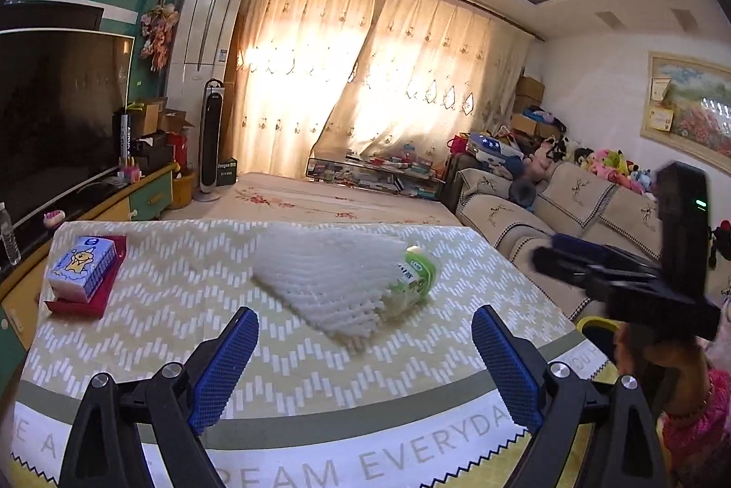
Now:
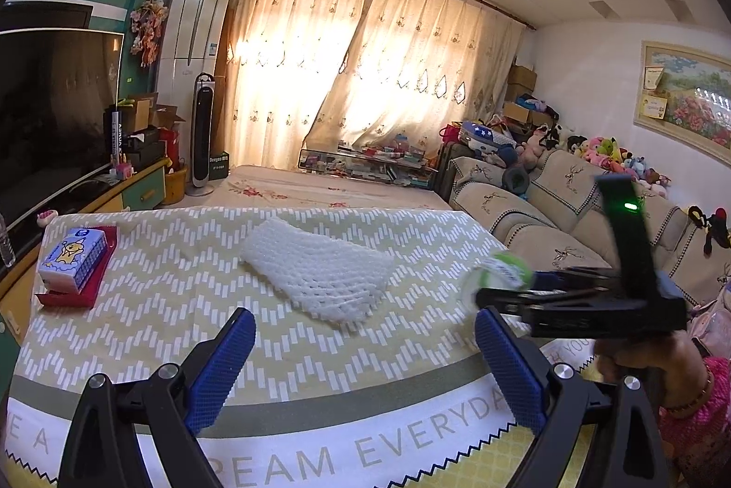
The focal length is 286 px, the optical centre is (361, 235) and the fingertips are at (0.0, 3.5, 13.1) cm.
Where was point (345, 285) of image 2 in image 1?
[352, 299]
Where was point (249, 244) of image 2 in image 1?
[258, 257]
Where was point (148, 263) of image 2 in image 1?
[157, 275]
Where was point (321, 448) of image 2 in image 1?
[326, 461]
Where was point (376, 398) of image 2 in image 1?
[380, 414]
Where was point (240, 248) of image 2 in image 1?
[249, 262]
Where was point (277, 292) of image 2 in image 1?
[285, 307]
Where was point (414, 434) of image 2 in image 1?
[416, 449]
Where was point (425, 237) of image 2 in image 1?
[431, 253]
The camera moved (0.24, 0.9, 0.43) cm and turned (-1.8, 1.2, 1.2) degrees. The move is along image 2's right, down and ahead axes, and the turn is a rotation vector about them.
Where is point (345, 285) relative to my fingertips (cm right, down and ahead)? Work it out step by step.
In image 1: (352, 299)
Lens distortion: small
Corrected for the turn = (352, 299) rotated by (1.8, -1.2, -1.2) degrees = (347, 290)
Parallax in y = 290 - 285 = 5 px, too small to triangulate
Depth ≈ 23.4 cm
Right of the camera = (x - centre x) × depth / focal length = (345 - 361) × 23.4 / 286 = -1.3 cm
Down from the camera = (y - centre y) × depth / focal length = (285 - 235) × 23.4 / 286 = 4.1 cm
Offset = (right, down, depth) - fingertips = (-1.3, 4.1, 23.4) - (0.0, 3.5, 13.1) = (-1.3, 0.6, 10.3) cm
Between the fingers? no
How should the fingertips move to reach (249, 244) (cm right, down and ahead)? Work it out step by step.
In image 1: (258, 257)
Lens distortion: small
Corrected for the turn = (258, 257) rotated by (1.8, -1.2, -1.2) degrees = (252, 250)
Parallax in y = 250 - 244 = 6 px, too small to triangulate
Depth ≈ 26.6 cm
Right of the camera ≈ -11.0 cm
Down from the camera ≈ 0.9 cm
Offset = (right, down, depth) - fingertips = (-11.0, 0.9, 26.6) - (0.0, 3.5, 13.1) = (-11.0, -2.6, 13.5) cm
Between the fingers? no
